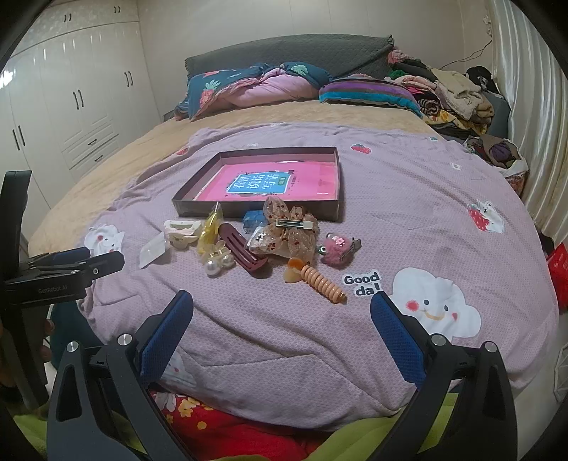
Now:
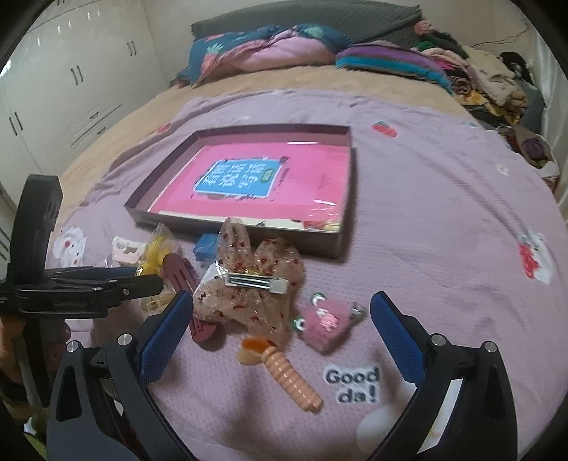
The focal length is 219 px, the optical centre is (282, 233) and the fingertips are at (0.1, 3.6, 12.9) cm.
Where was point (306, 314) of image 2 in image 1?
[325, 243]
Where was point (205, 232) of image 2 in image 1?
[248, 210]
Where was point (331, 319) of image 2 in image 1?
[341, 240]
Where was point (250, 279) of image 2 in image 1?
[291, 222]
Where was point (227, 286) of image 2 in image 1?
[277, 226]
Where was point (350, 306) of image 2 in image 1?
[351, 239]
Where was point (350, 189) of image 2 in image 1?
[339, 186]
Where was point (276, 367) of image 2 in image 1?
[312, 275]
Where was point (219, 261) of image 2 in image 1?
[268, 217]
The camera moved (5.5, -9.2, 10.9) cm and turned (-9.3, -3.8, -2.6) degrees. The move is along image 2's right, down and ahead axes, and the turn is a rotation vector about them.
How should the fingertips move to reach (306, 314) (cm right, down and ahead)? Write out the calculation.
In image 1: (325, 243)
Lens distortion: small
Without the rotation = (325, 243) rotated by (9.3, 3.8, 2.6) degrees = (341, 210)
Disparity in y = 210 - 314 = -104 px
Pixels from centre = 210 - 233 = -23 px
Depth = (focal length * move down - pixels from centre * move ahead) / disparity = (219 * (-9.2) - (-23) * 10.9) / (-104) = (-2014.8 - (-250.7)) / (-104) = -1764.1 / (-104) = 17.0 cm
Right of the camera ~ 2.0 cm
Down from the camera ~ 6.6 cm
From the fingertips = (right, down, depth) - fingertips = (2.0, 6.6, 17.0) - (0.1, 3.6, 12.9) = (1.9, 3.0, 4.1) cm
Between the fingers? no
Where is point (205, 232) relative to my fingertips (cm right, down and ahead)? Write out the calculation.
In image 1: (248, 210)
Lens distortion: small
Without the rotation = (248, 210) rotated by (9.3, 3.8, 2.6) degrees = (264, 172)
Disparity in y = 172 - 232 = -60 px
Pixels from centre = 172 - 233 = -61 px
Depth = (focal length * move down - pixels from centre * move ahead) / disparity = (219 * (-9.2) - (-61) * 10.9) / (-60) = (-2014.8 - (-664.9)) / (-60) = -1349.9 / (-60) = 22.5 cm
Right of the camera ~ -8.3 cm
Down from the camera ~ -0.1 cm
From the fingertips = (right, down, depth) - fingertips = (-8.3, -0.1, 22.5) - (0.1, 3.6, 12.9) = (-8.4, -3.7, 9.6) cm
Between the fingers? no
